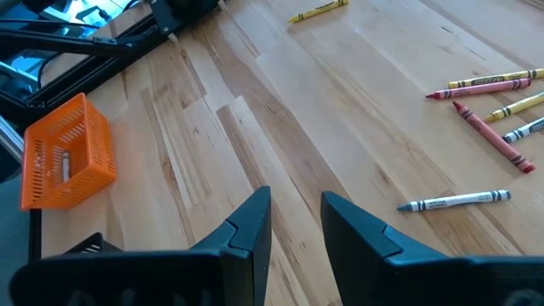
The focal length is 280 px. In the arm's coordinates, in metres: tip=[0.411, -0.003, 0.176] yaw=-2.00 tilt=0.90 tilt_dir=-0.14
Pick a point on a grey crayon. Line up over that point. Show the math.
Grey crayon: at (456, 201)
Going straight down, the gripper lands at: (354, 258)
Gap right in the image ≈ 0.096 m
Gap up in the image ≈ 0.043 m
Image right, in the arm's axes = (cos(yaw), sin(yaw)) = (cos(-2.00), sin(-2.00)) = (-0.416, -0.909)
Image up, in the arm's axes = (-sin(yaw), cos(yaw)) = (0.909, -0.416)
Move = gap right × image right + gap up × image up = 0.096 × (-0.416, -0.909) + 0.043 × (0.909, -0.416) = (-0.001, -0.105) m
Target = tip + move = (0.411, -0.003) + (-0.001, -0.105) = (0.410, -0.108) m
Distance to move = √((-0.001)² + (-0.105)²) = 0.105 m
Lined up before the move (within 0.02 m)? 0.105 ≥ 0.02, so no
